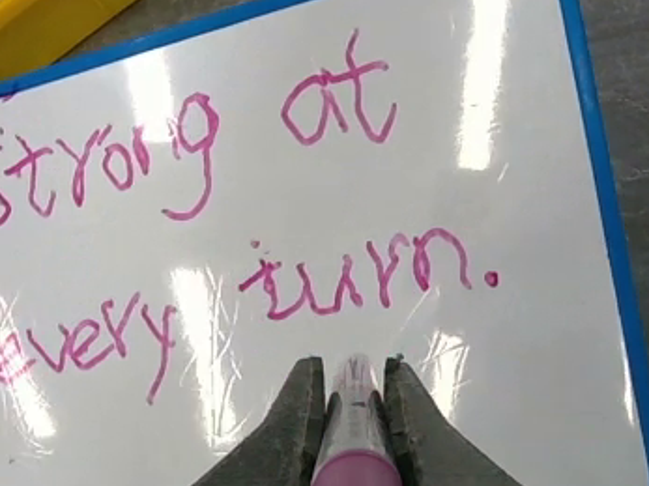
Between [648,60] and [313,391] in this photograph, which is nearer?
[313,391]

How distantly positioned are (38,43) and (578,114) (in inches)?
16.42

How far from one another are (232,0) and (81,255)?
0.276 meters

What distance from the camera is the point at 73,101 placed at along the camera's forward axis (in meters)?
0.285

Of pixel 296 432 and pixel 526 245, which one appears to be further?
pixel 526 245

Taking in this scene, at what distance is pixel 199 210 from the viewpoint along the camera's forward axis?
27.6cm

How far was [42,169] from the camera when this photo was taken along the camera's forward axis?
11.51 inches

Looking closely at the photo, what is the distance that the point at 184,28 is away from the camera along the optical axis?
27.1cm

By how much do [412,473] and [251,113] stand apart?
19.5cm

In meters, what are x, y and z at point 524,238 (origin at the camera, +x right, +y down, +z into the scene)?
(0.068, -0.002, 0.244)

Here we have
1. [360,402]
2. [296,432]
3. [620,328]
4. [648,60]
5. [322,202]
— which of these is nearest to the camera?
[296,432]

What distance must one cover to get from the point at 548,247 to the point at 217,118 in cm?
12.6

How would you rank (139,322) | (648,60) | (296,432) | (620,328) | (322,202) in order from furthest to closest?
(648,60), (139,322), (322,202), (620,328), (296,432)

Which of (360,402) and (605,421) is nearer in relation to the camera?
(360,402)

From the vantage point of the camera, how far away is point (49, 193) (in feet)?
0.961

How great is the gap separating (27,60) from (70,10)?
0.161 ft

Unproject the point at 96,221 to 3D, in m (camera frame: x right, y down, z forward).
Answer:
(-0.088, -0.008, 0.289)

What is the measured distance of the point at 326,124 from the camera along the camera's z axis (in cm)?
25.9

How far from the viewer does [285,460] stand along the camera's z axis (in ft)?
0.308

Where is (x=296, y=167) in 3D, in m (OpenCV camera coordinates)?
(-0.010, -0.027, 0.264)

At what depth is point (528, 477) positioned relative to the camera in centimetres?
25.2

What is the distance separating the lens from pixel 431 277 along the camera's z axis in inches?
10.02

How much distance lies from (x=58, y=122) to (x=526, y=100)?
6.86 inches
